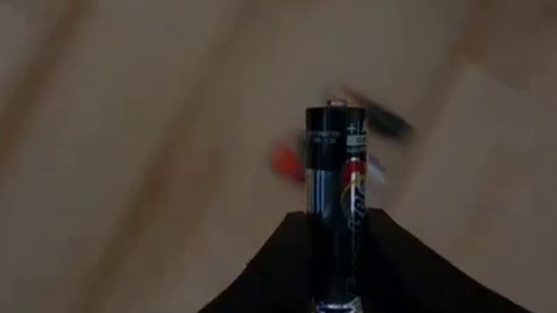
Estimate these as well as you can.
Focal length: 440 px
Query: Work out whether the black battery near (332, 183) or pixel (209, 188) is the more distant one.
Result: Pixel (209, 188)
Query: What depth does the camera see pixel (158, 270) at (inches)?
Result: 9.6 in
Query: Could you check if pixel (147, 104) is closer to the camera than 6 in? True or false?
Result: False
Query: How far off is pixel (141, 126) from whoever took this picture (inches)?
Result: 9.6 in
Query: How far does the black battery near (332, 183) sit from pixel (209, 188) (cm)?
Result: 16.4 cm
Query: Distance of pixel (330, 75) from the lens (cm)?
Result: 25.7 cm
